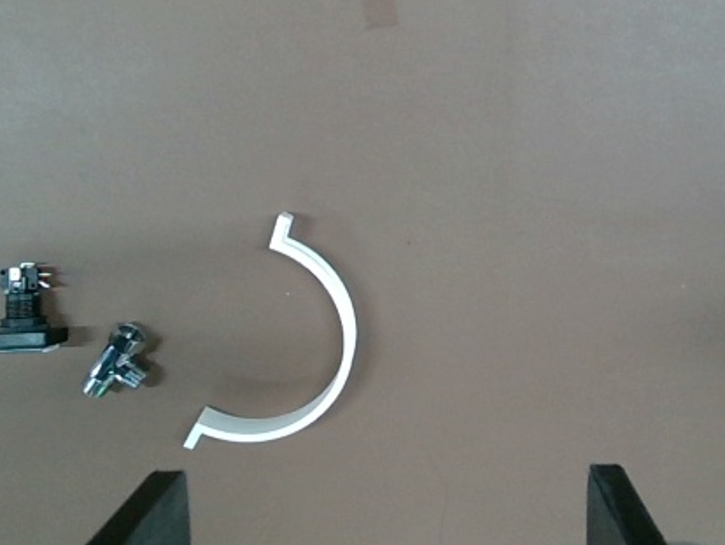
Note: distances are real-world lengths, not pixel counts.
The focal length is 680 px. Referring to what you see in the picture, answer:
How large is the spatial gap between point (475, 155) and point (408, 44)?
0.095 m

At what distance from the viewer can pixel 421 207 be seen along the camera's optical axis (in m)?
0.514

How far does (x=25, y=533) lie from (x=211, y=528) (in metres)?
0.149

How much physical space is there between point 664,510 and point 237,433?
355 mm

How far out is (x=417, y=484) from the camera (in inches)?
22.14

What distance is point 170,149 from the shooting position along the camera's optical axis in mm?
518

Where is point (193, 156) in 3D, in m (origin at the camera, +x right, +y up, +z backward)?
(-0.125, 0.087, -0.517)

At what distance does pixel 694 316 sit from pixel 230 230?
369 millimetres

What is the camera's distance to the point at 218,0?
492 mm

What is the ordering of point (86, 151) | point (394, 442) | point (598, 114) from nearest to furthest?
1. point (598, 114)
2. point (86, 151)
3. point (394, 442)

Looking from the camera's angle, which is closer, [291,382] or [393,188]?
[393,188]

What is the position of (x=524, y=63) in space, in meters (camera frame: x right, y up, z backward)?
(0.120, 0.155, -0.486)

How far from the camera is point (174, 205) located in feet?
1.727

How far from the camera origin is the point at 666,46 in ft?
1.559

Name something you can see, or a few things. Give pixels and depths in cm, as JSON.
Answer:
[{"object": "white clip", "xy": [347, 340], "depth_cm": 52.9}]

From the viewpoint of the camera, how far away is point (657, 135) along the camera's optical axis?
19.28 inches

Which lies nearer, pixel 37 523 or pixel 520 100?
pixel 520 100

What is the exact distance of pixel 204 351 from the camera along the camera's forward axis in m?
0.549
